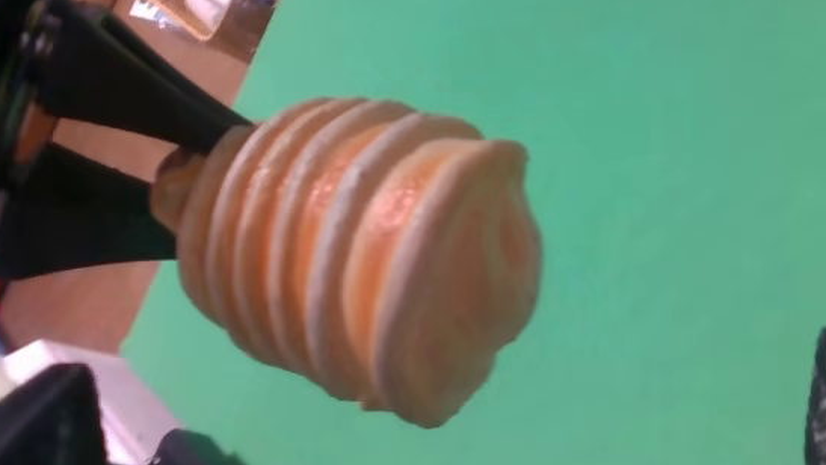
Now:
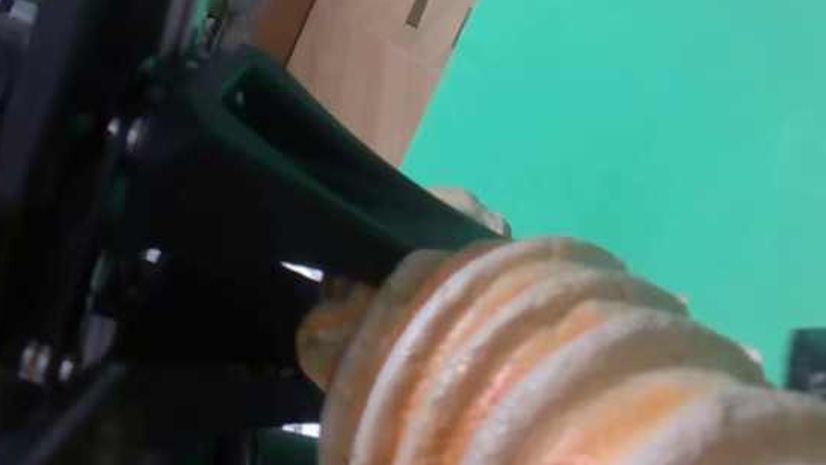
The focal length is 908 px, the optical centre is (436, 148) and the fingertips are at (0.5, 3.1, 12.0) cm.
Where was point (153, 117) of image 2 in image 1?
[53, 28]
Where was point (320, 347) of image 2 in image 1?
[169, 197]
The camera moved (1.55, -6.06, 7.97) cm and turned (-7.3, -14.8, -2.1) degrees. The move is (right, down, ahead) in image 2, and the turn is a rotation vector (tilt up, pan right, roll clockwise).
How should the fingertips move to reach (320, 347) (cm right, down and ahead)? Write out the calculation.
Same point in image 1: (169, 197)
Lens distortion: small
Without the rotation = (169, 197) rotated by (7.3, 14.8, 2.1) degrees = (411, 76)
Shift in y = 76 - 347 = -271 px
Pixels from centre = 76 - 148 = -72 px
Depth = (focal length * move down - pixels from centre * move ahead) / shift = (908 * (-6.06) - (-72) * 7.97) / (-271) = (-5502.48 - (-573.84)) / (-271) = -4928.64 / (-271) = 18.2 cm
Right of the camera = (x - centre x) * depth / focal length = (320 - 436) * 18.2 / 908 = -2.3 cm
Down from the camera = (y - centre y) * depth / focal length = (347 - 148) * 18.2 / 908 = 4.0 cm
Offset = (right, down, depth) - fingertips = (-2.3, 4.0, 18.2) - (0.5, 3.1, 12.0) = (-2.8, 0.9, 6.2) cm
If I closed now, would that point be between the fingertips? no
